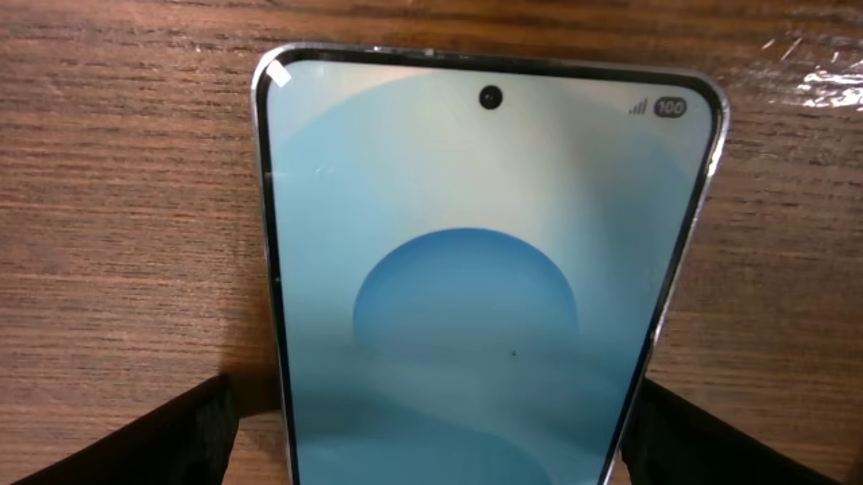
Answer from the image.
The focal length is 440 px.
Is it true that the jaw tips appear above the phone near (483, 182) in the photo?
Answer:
no
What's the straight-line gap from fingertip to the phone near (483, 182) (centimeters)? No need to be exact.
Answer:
5 cm
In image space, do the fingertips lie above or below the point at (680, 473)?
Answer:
above
